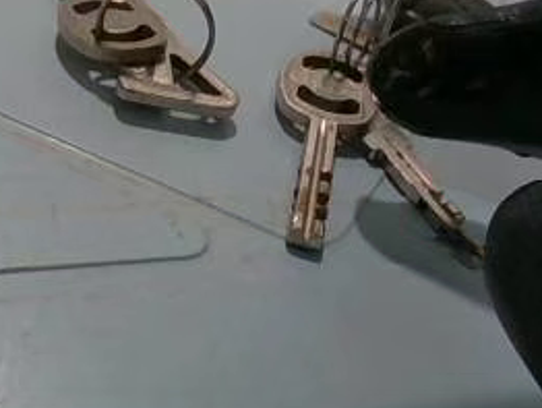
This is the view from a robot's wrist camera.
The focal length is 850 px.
| depth of pixel [178, 106] | 15.7cm. |
| camera-to-pixel [447, 406] distance | 12.4cm. |
| pixel [503, 30] depth value | 12.8cm. |
| less depth (pixel [307, 235] vs pixel [512, 247]) | Pixel [512, 247]. |
| range to pixel [298, 75] | 17.5cm. |
| pixel [152, 150] depth from viewpoint | 14.7cm. |
| pixel [447, 406] ↔ pixel [512, 247] distance | 3.1cm. |
